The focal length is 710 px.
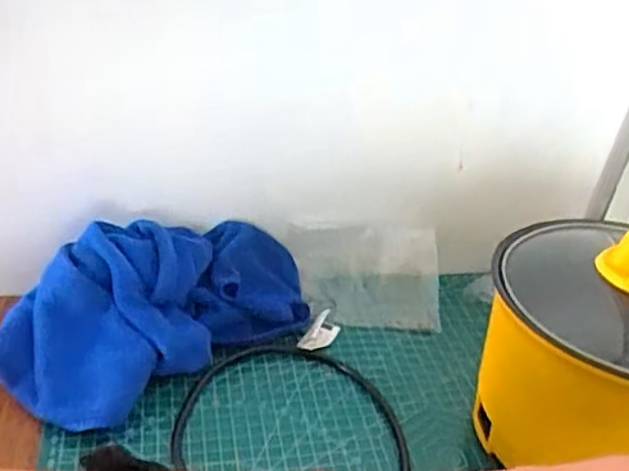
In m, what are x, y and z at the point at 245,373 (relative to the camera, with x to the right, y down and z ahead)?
(-0.051, 0.102, 0.529)

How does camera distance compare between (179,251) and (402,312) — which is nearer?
(179,251)

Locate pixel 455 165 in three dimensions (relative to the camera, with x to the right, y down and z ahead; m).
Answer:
(0.118, -0.058, 0.599)

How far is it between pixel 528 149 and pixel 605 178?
0.251 feet

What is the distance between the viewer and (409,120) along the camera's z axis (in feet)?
1.86

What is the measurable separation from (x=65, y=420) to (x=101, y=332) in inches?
2.44

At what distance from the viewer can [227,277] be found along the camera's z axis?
54.5 centimetres

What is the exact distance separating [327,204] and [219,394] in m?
0.19

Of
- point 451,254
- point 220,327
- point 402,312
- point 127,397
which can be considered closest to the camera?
point 127,397

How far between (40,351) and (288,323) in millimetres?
186

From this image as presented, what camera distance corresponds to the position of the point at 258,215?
61.2cm

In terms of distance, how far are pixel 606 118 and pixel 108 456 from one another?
1.558 feet

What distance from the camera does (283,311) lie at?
1.859 feet

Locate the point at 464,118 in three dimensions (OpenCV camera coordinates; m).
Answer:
(0.119, -0.093, 0.571)

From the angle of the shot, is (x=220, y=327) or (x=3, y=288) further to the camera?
(x=3, y=288)

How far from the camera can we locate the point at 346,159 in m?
0.59

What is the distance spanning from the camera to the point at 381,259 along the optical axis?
1.975ft

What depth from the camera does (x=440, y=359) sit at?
565mm

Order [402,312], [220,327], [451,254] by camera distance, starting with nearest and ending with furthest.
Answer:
[220,327], [402,312], [451,254]

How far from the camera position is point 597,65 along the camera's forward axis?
566 mm

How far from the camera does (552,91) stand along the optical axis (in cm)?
57.1

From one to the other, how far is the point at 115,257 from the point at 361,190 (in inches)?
8.59
